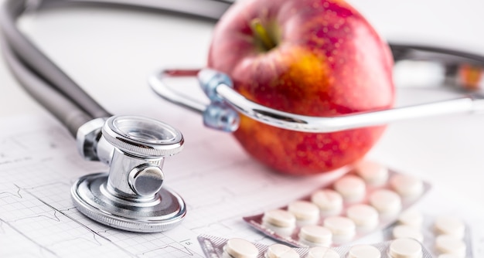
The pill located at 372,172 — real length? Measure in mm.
14
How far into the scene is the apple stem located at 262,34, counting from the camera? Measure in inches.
16.8
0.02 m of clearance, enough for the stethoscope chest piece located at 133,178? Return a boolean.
False
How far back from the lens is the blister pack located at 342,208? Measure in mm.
420
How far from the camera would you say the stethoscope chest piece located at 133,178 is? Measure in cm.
36.6
